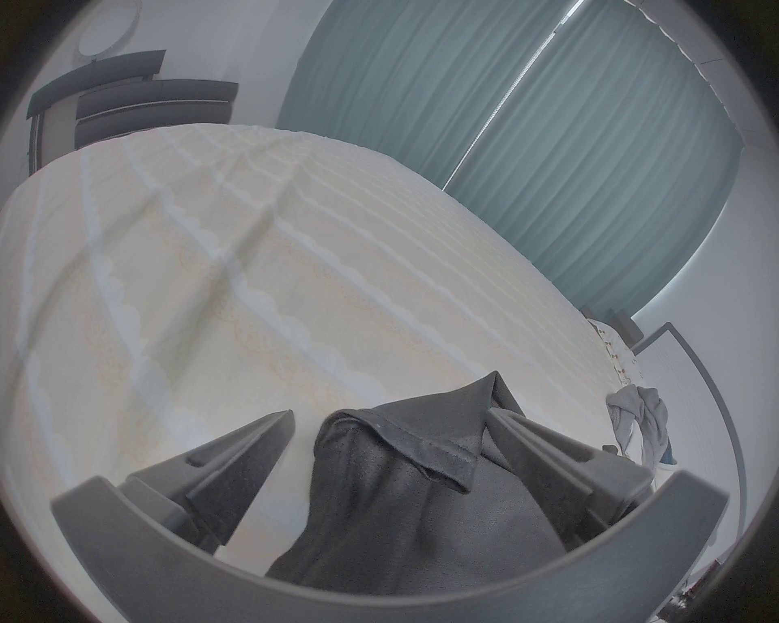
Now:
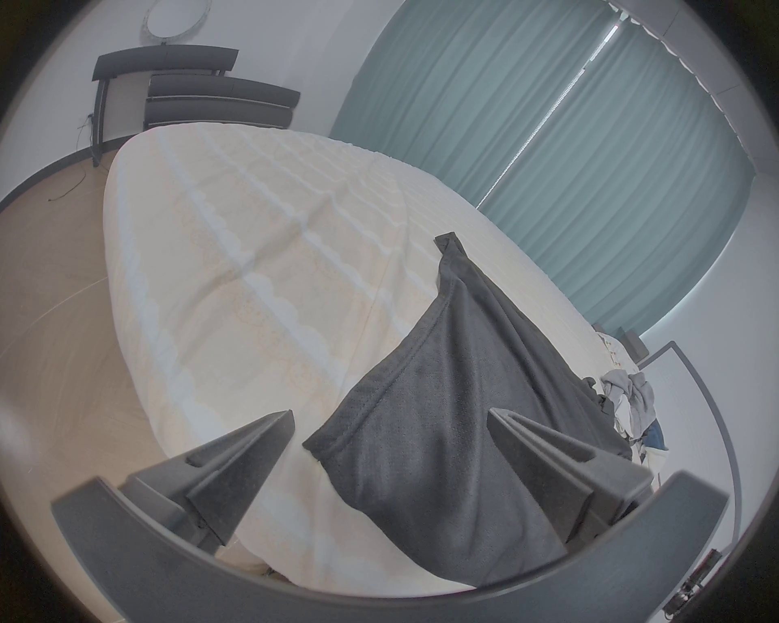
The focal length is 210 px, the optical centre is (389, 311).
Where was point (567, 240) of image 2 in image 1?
[550, 217]
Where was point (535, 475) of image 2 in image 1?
on the gripper
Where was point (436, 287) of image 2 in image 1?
hidden
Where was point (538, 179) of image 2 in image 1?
[513, 150]
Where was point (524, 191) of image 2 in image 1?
[498, 164]
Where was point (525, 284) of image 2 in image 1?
[511, 291]
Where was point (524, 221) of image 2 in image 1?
[501, 199]
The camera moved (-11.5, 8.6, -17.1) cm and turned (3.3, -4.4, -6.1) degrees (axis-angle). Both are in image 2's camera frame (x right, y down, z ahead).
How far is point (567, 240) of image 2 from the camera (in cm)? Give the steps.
In image 1: (550, 217)
Lens distortion: too large to triangulate
Estimated depth ≈ 115.9 cm
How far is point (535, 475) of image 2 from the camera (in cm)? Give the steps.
In image 1: it moves with the camera, so can't triangulate
Estimated depth ≈ 5.1 cm
